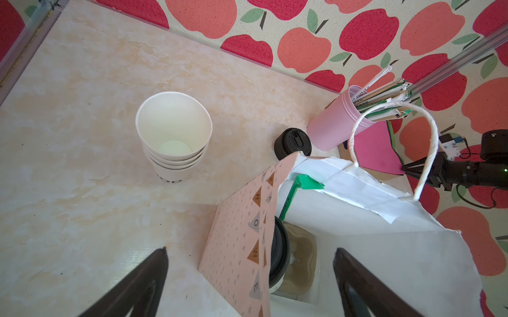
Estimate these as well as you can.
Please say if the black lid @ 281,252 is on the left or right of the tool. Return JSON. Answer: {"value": "right"}
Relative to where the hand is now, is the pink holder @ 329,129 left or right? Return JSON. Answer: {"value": "right"}
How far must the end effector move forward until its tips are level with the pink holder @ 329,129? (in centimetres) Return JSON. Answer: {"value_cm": 38.8}
